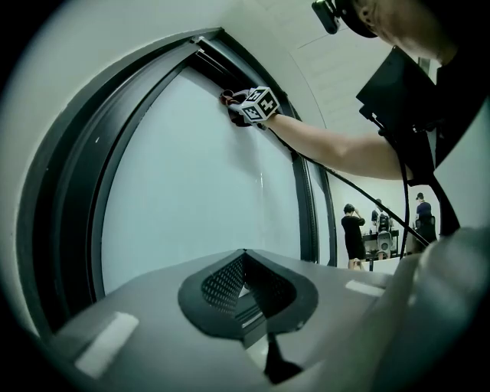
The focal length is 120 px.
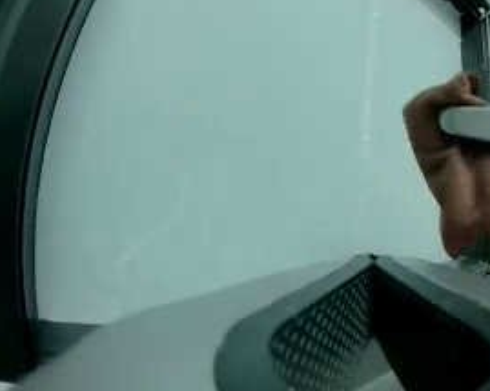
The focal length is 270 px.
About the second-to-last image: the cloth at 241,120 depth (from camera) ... 386 millimeters
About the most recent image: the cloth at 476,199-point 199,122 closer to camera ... the cloth at 476,199
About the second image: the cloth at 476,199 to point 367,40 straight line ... 374 millimeters
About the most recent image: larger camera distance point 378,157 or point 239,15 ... point 378,157
